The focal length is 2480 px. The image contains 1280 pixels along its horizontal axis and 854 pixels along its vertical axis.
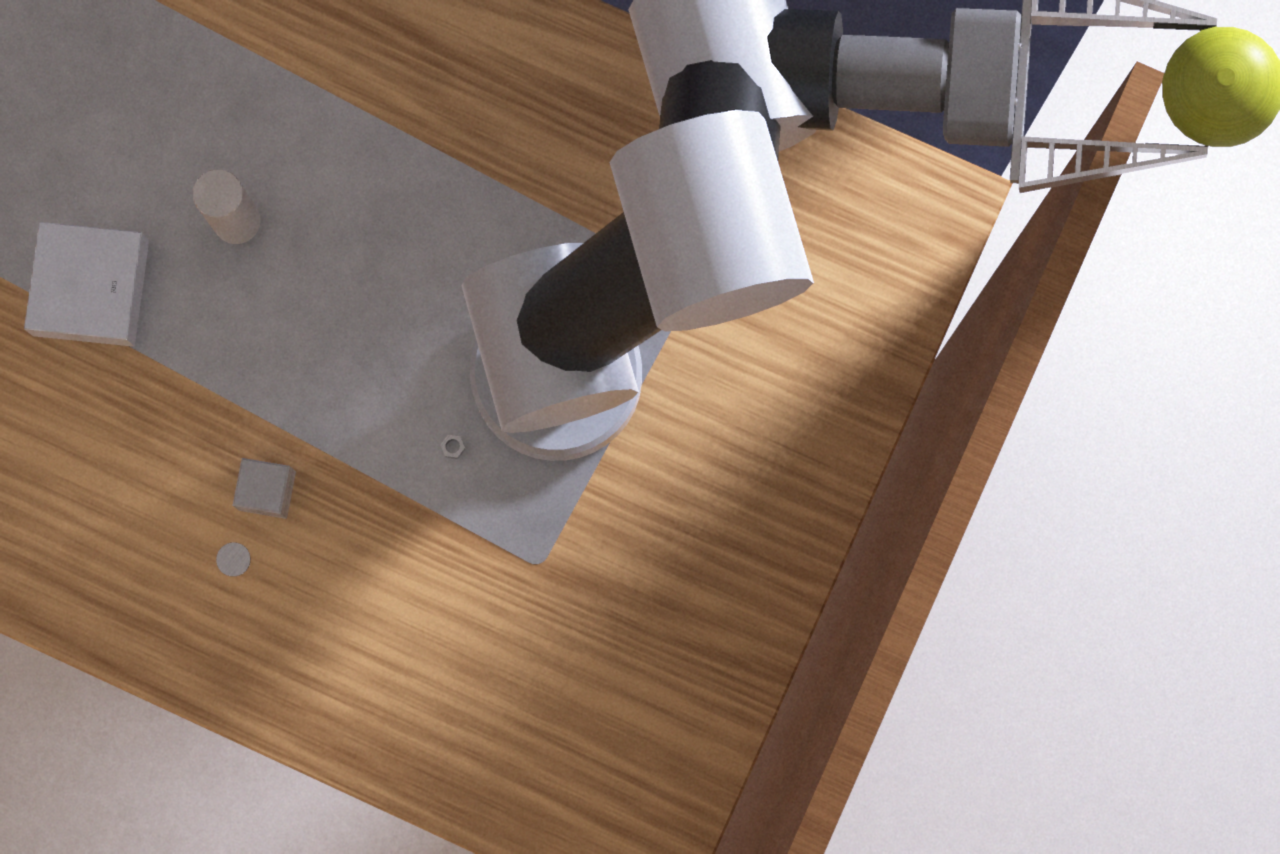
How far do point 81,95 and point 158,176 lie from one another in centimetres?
8.7

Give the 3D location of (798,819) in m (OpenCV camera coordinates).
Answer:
(0.098, 0.242, 1.529)

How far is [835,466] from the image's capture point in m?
1.846

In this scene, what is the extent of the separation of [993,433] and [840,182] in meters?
0.403

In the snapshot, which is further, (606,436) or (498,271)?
(606,436)

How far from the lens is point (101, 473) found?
1.844 meters

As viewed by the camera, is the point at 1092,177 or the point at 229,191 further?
the point at 229,191

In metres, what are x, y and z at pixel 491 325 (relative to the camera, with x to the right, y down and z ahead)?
(-0.100, -0.068, 1.668)

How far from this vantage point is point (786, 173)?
6.164 ft

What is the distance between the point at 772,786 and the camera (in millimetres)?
2013

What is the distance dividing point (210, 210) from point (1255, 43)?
0.745 m

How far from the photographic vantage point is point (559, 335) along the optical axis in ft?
5.287

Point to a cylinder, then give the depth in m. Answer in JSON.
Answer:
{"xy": [226, 206], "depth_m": 1.784}

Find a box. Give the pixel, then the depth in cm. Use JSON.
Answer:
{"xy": [86, 284], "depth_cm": 183.4}

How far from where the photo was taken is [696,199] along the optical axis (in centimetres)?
143.8

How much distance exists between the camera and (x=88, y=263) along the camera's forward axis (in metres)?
1.837

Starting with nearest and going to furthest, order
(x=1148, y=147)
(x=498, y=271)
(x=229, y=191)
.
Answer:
(x=1148, y=147) → (x=498, y=271) → (x=229, y=191)

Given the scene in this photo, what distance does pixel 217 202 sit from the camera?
1.784 m

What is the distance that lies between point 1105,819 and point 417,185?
3.971 feet
